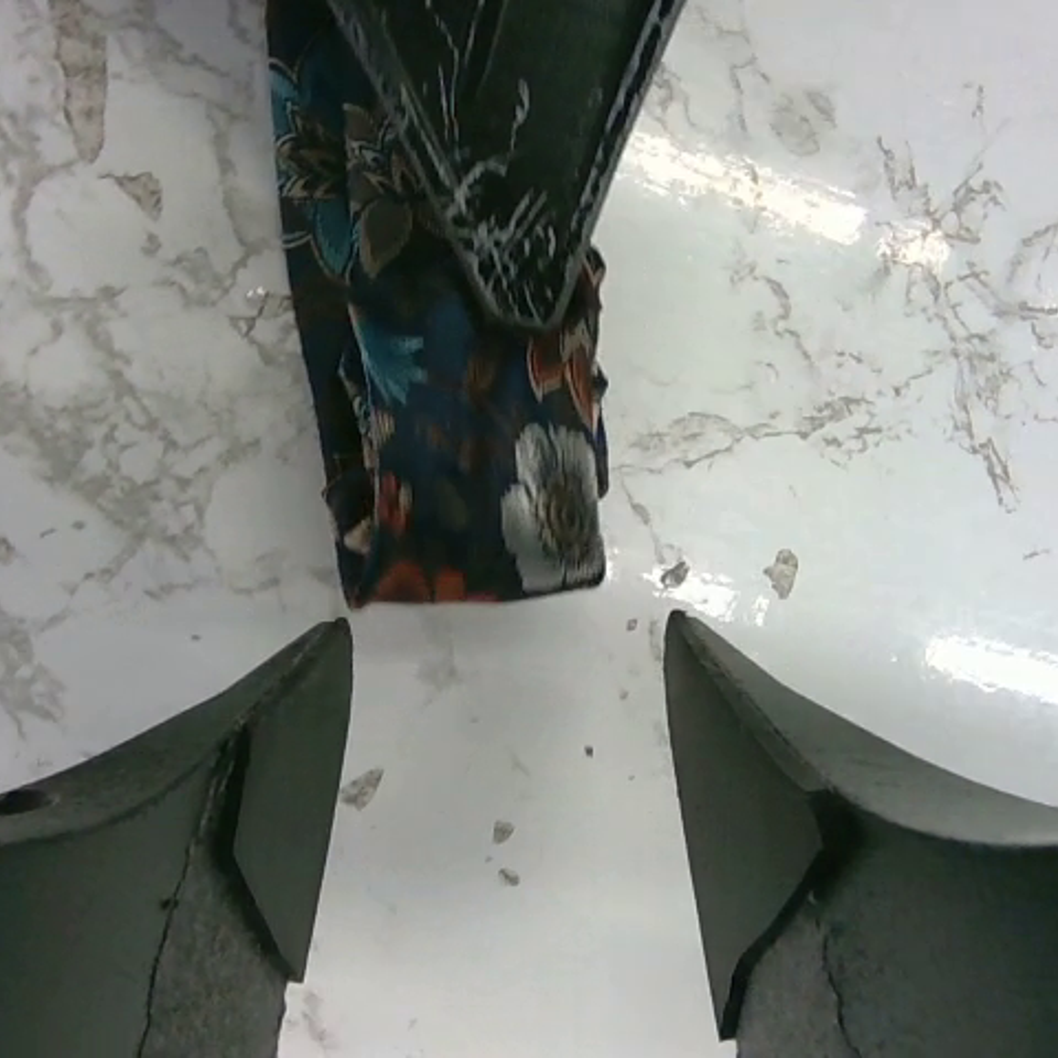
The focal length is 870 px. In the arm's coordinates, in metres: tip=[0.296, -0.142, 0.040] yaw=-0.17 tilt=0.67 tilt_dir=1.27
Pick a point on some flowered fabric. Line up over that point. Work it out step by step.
Flowered fabric: at (461, 428)
Going straight down, the gripper lands at: (490, 585)
Offset right in the picture ≈ -0.006 m
Offset up in the picture ≈ 0.037 m
Picture right, in the arm's axes = (cos(yaw), sin(yaw)) = (cos(-0.17), sin(-0.17)) = (0.986, -0.169)
Picture up, in the arm's axes = (-sin(yaw), cos(yaw)) = (0.169, 0.986)
Move = offset right · picture right + offset up · picture up = -0.006 · (0.986, -0.169) + 0.037 · (0.169, 0.986) = (0.000, 0.037) m
Goal = tip + move = (0.296, -0.142) + (0.000, 0.037) = (0.296, -0.105) m
Length of the move = √(0.000² + 0.037²) = 0.037 m
Lined up before the move (within 0.02 m)? 0.037 ≥ 0.02, so no
